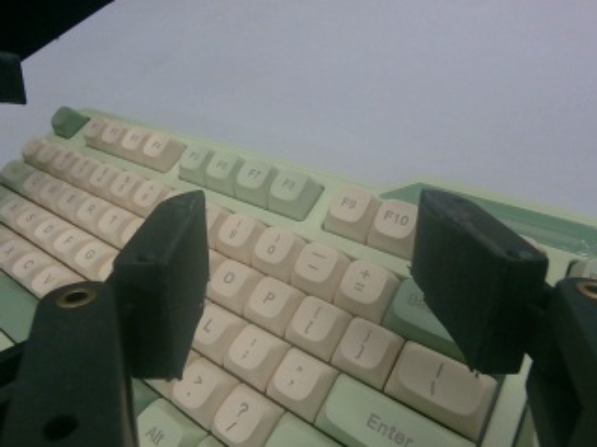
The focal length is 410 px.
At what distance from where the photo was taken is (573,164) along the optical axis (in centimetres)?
19.4

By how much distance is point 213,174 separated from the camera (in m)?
0.19

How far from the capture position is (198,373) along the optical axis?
0.14m

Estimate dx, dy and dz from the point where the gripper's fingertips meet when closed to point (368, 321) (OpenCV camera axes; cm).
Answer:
(1.8, 2.5, 1.9)

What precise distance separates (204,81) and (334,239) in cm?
22.2

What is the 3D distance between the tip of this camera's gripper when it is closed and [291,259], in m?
0.04

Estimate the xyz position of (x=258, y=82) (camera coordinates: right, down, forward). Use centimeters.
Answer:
(-3.0, -10.5, 30.2)

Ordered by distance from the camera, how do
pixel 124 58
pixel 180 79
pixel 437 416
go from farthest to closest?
pixel 124 58
pixel 180 79
pixel 437 416

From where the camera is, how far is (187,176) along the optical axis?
0.649 feet

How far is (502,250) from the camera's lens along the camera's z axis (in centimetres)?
7.1

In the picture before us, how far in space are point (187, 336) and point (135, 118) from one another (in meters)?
0.27

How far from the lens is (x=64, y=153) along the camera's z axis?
231mm

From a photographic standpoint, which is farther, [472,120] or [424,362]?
[472,120]

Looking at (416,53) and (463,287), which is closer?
(463,287)

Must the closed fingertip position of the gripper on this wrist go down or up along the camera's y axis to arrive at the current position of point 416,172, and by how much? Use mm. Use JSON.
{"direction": "up", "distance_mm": 33}

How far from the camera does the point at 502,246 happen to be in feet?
0.24

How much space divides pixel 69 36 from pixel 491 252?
1.747 ft

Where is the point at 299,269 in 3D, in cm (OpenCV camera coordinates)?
(0.0, 1.7, 14.7)

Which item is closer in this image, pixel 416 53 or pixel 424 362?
pixel 424 362

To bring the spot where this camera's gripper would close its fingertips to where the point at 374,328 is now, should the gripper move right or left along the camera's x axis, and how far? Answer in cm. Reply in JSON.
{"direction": "right", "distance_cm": 1.9}

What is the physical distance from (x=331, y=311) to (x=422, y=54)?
0.22m

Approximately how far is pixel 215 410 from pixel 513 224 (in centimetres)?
11.8

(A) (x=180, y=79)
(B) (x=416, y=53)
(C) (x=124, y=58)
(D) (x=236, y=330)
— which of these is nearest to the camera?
(D) (x=236, y=330)

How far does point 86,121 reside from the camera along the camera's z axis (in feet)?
0.85

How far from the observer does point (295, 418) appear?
0.12 metres

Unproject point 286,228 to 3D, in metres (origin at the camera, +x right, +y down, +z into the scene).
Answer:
(-0.005, 0.002, 0.168)
